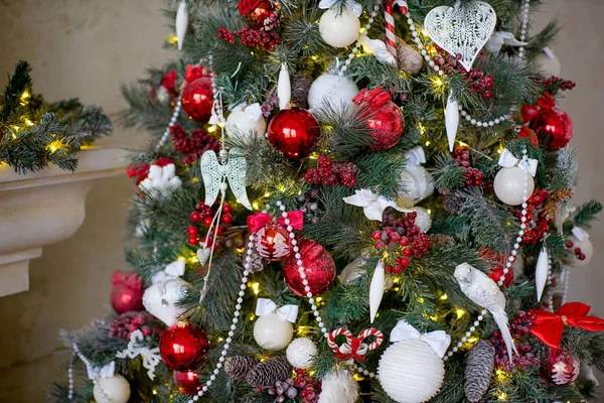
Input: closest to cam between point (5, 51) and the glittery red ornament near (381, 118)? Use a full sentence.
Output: When point (5, 51) and the glittery red ornament near (381, 118) are compared by distance to the camera, the closer is the glittery red ornament near (381, 118).
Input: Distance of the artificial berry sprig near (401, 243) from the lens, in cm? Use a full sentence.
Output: The artificial berry sprig near (401, 243) has a depth from the camera of 130.0 cm.
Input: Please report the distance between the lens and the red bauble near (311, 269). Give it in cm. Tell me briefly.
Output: The red bauble near (311, 269) sits 134.0 cm from the camera.
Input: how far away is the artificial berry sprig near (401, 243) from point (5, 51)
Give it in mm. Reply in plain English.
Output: Straight-line distance, point (5, 51) to the artificial berry sprig near (401, 243): 988 mm.
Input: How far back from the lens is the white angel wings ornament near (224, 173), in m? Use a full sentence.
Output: The z-distance from the camera to the white angel wings ornament near (224, 173) is 1.402 m.
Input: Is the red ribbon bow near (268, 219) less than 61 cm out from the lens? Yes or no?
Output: No.
